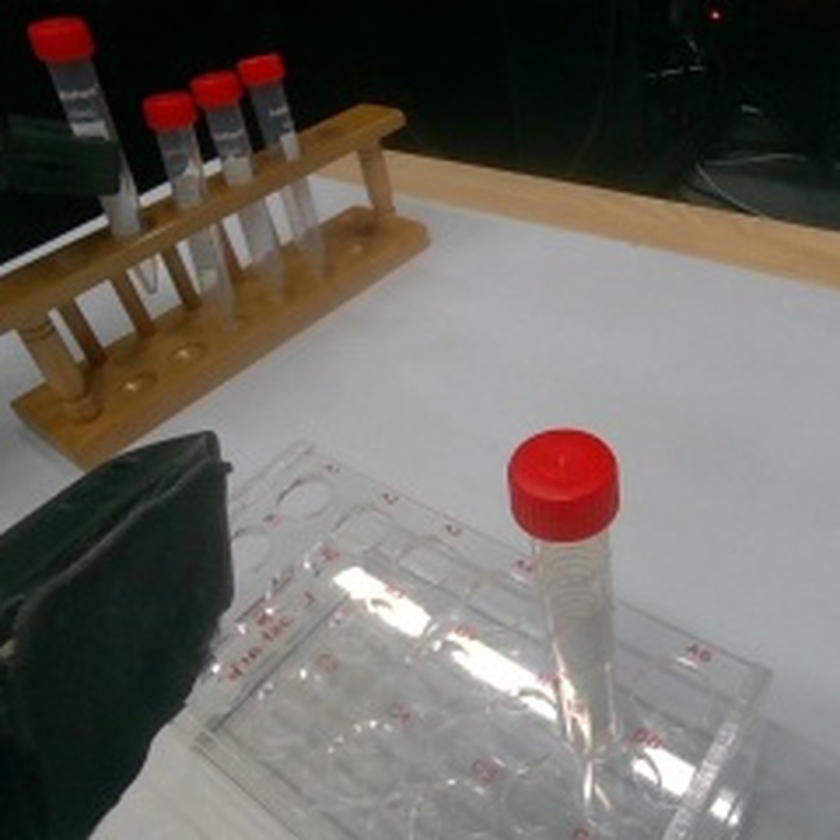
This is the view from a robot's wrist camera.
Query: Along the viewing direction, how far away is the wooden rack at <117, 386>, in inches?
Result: 14.9 in
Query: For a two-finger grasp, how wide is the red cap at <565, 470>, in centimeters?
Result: 1.9 cm
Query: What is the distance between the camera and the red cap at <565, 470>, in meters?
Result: 0.141 m
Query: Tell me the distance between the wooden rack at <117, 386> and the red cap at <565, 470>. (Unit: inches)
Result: 12.5 in
